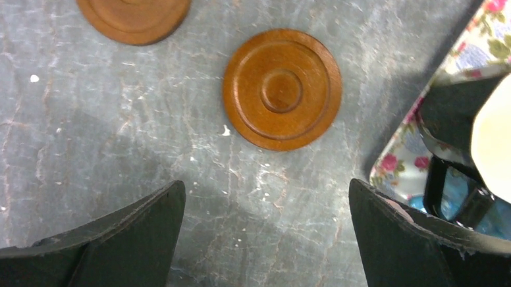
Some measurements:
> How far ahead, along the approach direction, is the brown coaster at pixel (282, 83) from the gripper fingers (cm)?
13.3 cm
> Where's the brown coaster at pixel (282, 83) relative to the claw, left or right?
Right
